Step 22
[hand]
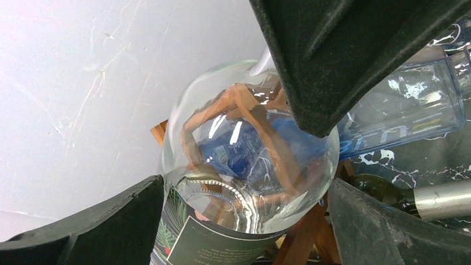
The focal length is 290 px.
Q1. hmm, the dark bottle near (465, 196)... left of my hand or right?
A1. right

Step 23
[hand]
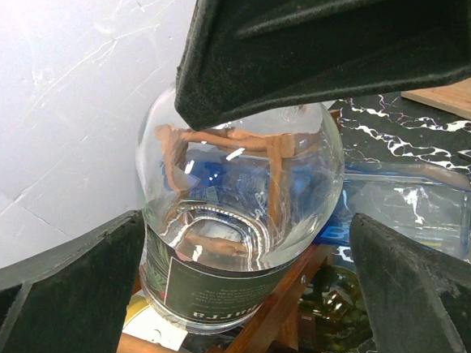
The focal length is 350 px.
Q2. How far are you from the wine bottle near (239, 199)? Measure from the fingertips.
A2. 0.028 m

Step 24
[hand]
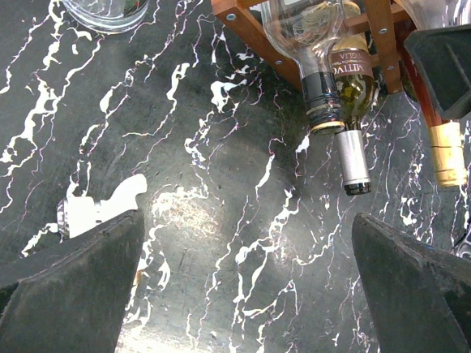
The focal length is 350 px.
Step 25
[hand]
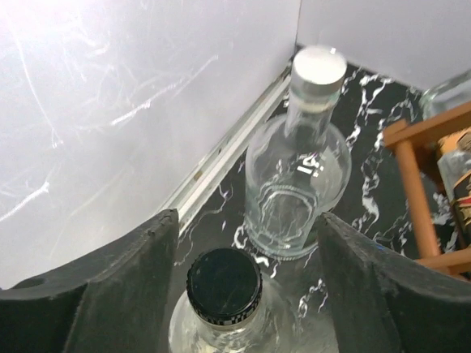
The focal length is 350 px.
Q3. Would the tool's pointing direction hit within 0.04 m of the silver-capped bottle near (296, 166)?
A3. no

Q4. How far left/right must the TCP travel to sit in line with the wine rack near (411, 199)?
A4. right by 0.119 m

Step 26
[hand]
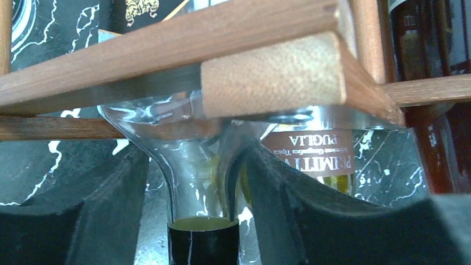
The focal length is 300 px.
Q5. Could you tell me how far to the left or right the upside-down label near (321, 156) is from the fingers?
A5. right by 0.070 m

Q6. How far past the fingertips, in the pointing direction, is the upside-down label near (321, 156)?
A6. 0.005 m

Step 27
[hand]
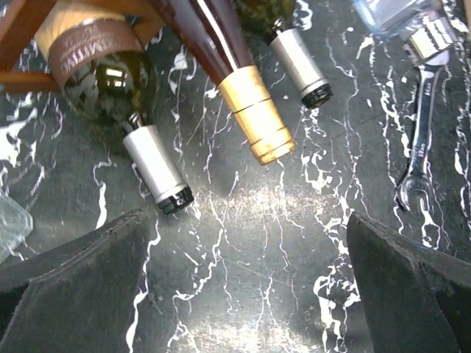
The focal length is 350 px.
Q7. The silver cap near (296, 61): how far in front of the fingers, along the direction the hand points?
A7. 0.191 m

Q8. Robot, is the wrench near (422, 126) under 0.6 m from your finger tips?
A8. yes

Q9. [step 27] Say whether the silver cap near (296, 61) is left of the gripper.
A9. no

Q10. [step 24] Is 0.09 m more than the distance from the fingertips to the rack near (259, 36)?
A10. no

